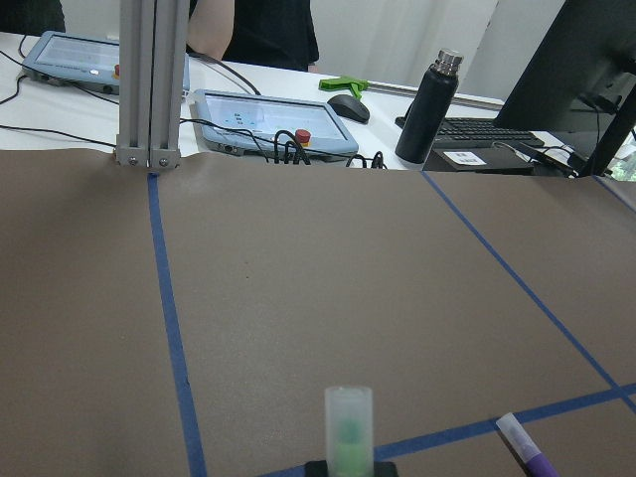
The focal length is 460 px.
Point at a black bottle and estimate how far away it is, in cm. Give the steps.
Location: (427, 111)
Edge pixels: (406, 160), (453, 52)
Size in the image = sqrt((453 - 406)^2 + (160 - 52)^2) = 118 px
Actual size ≈ 22.8 cm
Distance = focal length * actual size / size in the image = 460 * 22.8 / 118 = 88.9 cm
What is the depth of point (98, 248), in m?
0.417
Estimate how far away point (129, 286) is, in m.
0.392
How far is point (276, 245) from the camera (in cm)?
48.5
